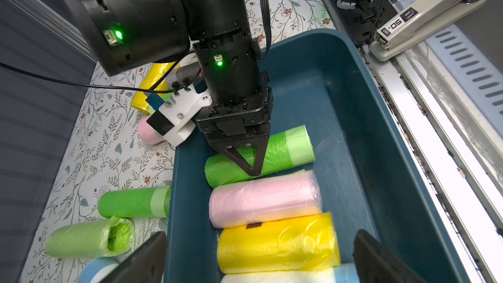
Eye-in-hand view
Where is the dark teal storage box at (368, 140) left-right relative to the gripper fingers, and how far? Answer in inches. Digits only. Use signs: + is right. Answer: 4.9
tcp to the dark teal storage box at (368, 140) along the approach axis, how far
Answer in inches. Digits only. Answer: 4.9
